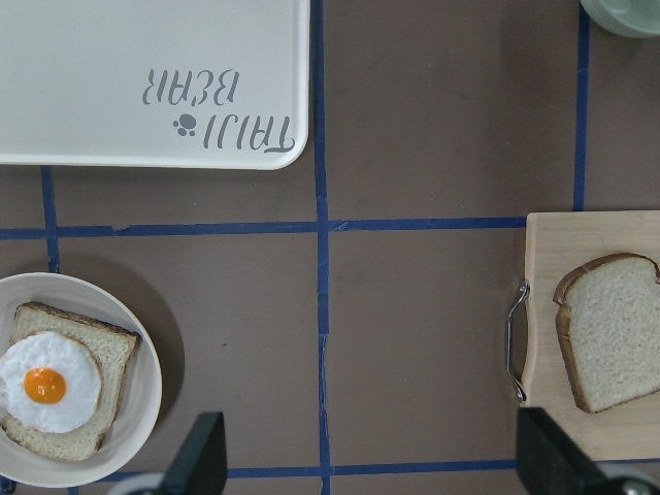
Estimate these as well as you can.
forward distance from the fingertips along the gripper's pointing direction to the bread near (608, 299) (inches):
10.5
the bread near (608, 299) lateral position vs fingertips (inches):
9.3 right
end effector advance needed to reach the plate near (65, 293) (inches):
10.5
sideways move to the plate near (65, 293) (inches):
9.9 left
